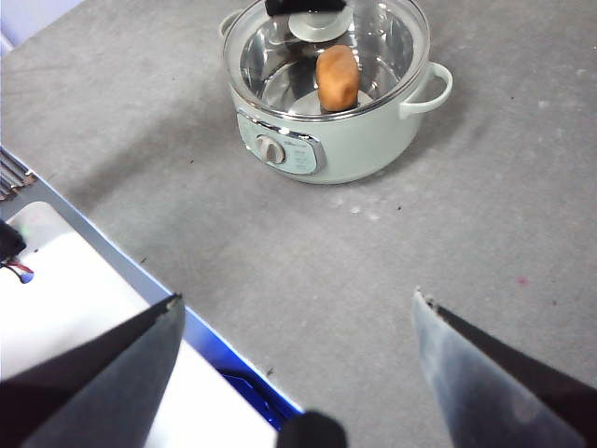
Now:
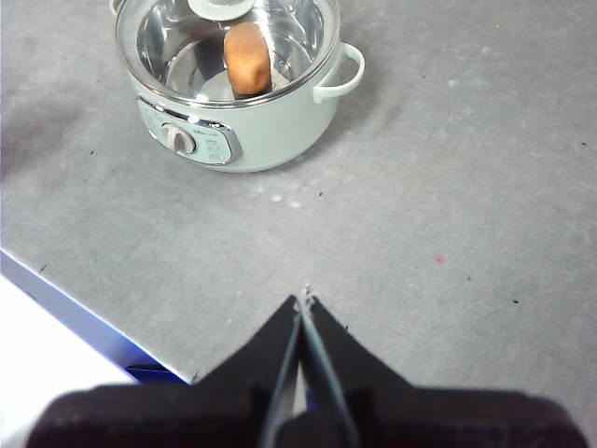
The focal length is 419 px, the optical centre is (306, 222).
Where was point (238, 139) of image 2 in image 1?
[324, 151]
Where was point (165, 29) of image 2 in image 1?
[266, 50]
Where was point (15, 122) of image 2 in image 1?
[129, 132]
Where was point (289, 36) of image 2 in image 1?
[377, 58]
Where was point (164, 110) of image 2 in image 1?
[260, 123]
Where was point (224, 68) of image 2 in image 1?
[313, 88]
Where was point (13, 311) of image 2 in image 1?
[116, 296]
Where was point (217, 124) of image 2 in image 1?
[306, 136]
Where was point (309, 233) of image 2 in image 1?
[386, 245]
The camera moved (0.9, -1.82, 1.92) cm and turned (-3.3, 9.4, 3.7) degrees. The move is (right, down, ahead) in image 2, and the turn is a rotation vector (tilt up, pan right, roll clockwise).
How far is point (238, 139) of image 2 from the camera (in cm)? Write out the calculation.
Same point in image 1: (324, 151)
Lens distortion: small
With the camera's turn undone = (324, 151) rotated by (3.3, -9.4, -3.7) degrees = (249, 126)
Parallax in y = 126 - 139 = -13 px
Pixels from centre = 126 - 222 = -96 px
Depth = (focal length * move down - pixels from centre * move ahead) / parallax = (419 * (-1.82) - (-96) * 1.92) / (-13) = (-762.58 - (-184.32)) / (-13) = -578.26 / (-13) = 44.5 cm
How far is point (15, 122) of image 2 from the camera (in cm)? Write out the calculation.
Same point in image 1: (129, 132)
Lens distortion: small
With the camera's turn undone = (129, 132) rotated by (3.3, -9.4, -3.7) degrees = (31, 112)
Parallax in x = 31 - 15 = 16 px
Pixels from centre = 31 - 306 = -275 px
Depth = (focal length * move right - pixels from centre * move ahead) / parallax = (419 * 0.9 - (-275) * 1.92) / 16 = (377.1 - (-528)) / 16 = 905.1 / 16 = 56.6 cm
